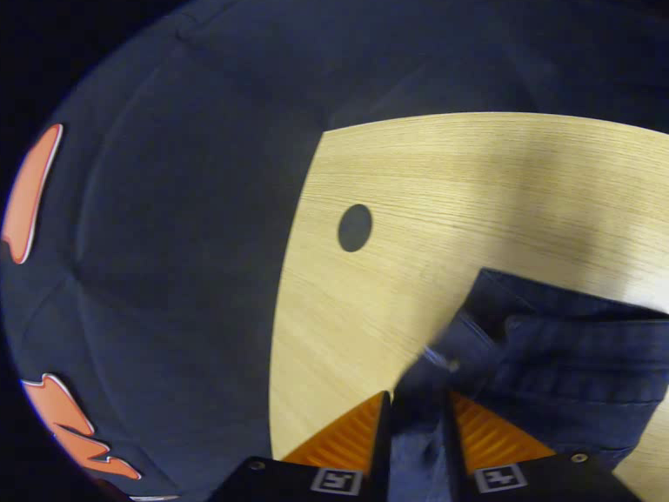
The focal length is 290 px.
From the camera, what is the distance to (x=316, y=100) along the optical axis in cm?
34.6

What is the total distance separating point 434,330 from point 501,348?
0.068 m

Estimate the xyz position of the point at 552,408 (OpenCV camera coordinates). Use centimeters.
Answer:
(13.0, 11.2, 10.6)

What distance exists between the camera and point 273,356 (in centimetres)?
42.5

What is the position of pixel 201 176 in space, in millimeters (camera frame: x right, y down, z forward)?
(-161, -100, 292)

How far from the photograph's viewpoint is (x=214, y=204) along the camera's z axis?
31.5 centimetres

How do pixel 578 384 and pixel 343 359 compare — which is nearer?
pixel 578 384

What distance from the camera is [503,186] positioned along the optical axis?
180 mm

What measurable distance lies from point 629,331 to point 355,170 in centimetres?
31.4

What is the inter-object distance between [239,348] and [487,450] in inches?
15.37

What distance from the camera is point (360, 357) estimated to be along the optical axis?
27.2cm

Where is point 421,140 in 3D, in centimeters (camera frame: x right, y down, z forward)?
(7.9, -12.7, 24.9)

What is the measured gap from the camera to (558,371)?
0.114m

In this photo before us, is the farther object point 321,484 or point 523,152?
point 523,152

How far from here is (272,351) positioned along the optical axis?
42.7 centimetres

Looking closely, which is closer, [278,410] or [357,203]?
[357,203]

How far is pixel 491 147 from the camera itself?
191mm

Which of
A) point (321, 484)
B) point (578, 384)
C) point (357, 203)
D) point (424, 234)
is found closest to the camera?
point (321, 484)

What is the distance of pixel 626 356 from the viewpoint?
3.22 inches

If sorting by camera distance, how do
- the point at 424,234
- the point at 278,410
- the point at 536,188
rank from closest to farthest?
the point at 536,188 < the point at 424,234 < the point at 278,410

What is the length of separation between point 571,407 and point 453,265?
151 mm

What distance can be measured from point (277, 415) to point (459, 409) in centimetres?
44.3

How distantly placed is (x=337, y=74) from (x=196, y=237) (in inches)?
12.06
